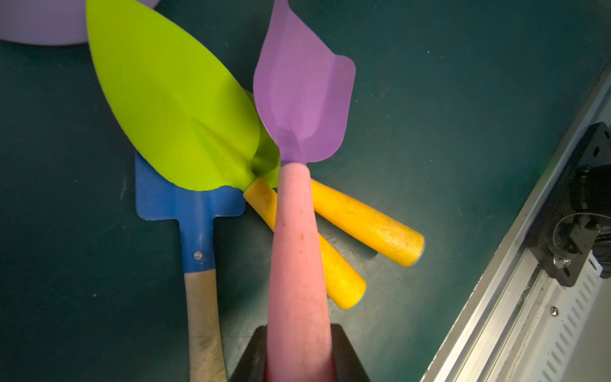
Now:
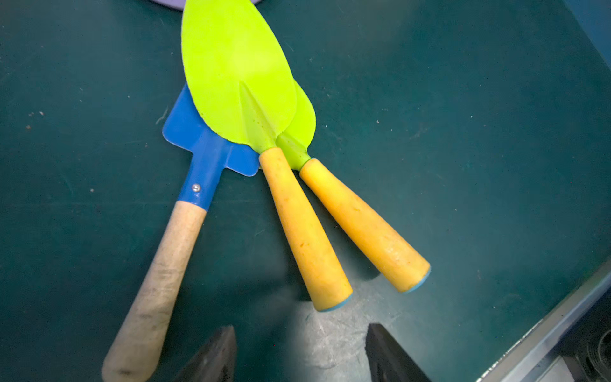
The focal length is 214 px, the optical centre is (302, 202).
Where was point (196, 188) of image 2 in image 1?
[198, 256]
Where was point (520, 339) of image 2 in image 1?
[497, 249]
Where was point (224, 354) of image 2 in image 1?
on the gripper
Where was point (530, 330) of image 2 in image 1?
[504, 239]
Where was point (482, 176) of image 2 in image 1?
[450, 117]
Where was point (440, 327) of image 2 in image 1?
[437, 269]
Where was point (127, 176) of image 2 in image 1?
[120, 266]
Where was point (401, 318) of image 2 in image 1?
[405, 276]
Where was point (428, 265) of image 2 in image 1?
[422, 238]
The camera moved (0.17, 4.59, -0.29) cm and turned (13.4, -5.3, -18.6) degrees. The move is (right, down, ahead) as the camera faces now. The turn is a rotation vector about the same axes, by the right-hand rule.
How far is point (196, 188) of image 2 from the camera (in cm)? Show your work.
In image 1: (198, 256)
Lens distortion: small
Without the rotation = (198, 256) rotated by (-13.4, 5.3, 18.6) degrees = (195, 273)
Disparity in y = 273 - 188 = 85 px
Pixels from centre = 273 - 202 = 71 px
Depth = (focal length * move down - pixels from centre * move ahead) / disparity = (214 * 4.59 - 71 * (-0.29)) / 85 = (982.26 - (-20.59)) / 85 = 1002.85 / 85 = 11.8 cm
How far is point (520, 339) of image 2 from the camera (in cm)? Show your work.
In image 1: (497, 249)
Lens distortion: small, but non-square pixels can throw off triangulation
Depth ≈ 17.4 cm
